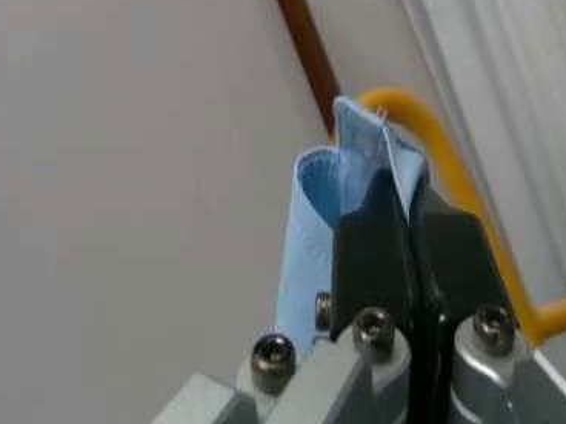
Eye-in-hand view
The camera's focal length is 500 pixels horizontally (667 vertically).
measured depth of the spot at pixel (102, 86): 71 cm.
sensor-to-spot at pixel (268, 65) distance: 87 cm.
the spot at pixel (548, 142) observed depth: 102 cm.
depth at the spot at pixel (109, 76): 72 cm.
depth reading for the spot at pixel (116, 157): 69 cm.
